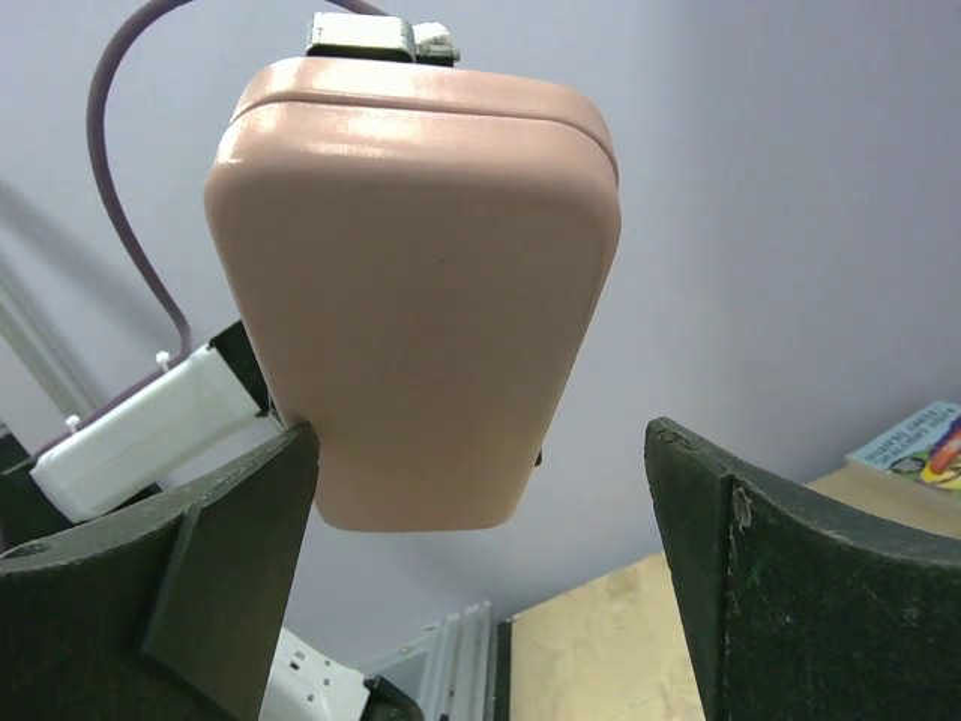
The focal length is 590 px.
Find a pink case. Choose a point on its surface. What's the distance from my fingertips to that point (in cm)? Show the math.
Where the fingertips would meet: pixel (485, 431), depth ≈ 15.0 cm
Pink case: pixel (415, 218), depth ≈ 9.8 cm
Ahead = object depth - fingertip depth = 9.8 - 15.0 = -5.2 cm
Right of the fingertips ≈ -1.1 cm
Down from the fingertips ≈ -4.1 cm
Straight-line distance = √(ahead² + right² + down²) = √((-5.2)² + (-1.1)² + (-4.1)²) = 6.7 cm
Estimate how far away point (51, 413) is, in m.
0.688
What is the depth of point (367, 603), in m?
0.792
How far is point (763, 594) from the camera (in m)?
0.087
